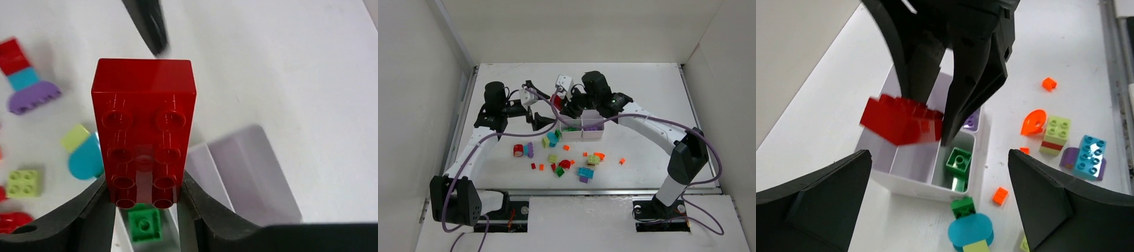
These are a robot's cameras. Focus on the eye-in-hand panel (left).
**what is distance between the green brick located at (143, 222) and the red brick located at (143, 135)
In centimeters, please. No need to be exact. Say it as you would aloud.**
twenty-two centimetres

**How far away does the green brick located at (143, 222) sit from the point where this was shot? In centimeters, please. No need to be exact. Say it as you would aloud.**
twenty-nine centimetres

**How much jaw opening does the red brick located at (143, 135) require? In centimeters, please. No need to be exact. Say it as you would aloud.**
three centimetres

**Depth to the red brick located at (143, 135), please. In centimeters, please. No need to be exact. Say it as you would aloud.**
nine centimetres

